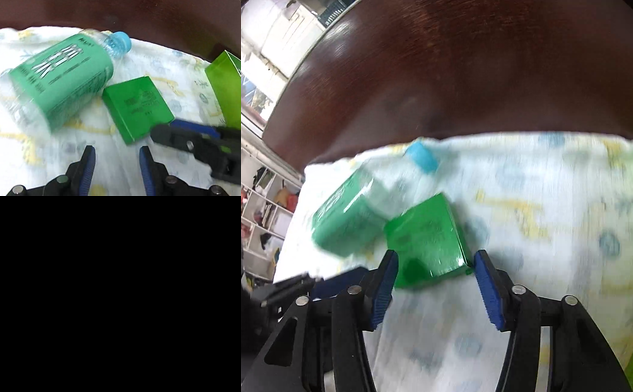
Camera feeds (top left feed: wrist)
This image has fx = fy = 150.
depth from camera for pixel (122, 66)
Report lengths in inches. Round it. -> Pixel (122, 66) sits about 8 inches away.
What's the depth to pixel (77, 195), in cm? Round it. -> Close to 6 centimetres.
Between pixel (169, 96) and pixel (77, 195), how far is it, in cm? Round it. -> I get 17 centimetres.
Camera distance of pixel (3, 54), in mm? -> About 146 millimetres.
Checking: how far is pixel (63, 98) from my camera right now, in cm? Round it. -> Looks like 10 centimetres.
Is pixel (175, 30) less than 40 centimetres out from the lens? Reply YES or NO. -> YES
